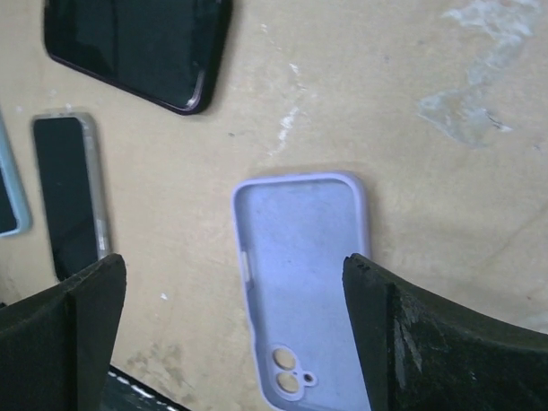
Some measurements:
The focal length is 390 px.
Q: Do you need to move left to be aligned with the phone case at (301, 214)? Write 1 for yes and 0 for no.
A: 0
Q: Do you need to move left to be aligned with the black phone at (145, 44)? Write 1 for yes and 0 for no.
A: 1
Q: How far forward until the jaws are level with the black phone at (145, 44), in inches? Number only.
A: 5.8
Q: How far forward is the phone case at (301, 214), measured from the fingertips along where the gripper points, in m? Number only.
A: 0.056
